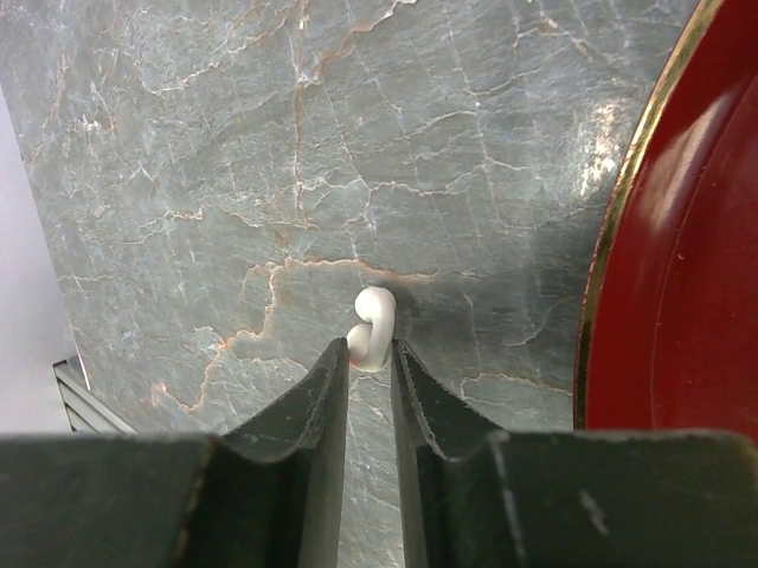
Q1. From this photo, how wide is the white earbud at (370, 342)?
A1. Around 13 mm.

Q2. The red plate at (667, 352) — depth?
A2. Around 102 mm.

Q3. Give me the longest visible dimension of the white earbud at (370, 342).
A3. Around 27 mm.

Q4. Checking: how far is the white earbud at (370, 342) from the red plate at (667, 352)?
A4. Around 83 mm.

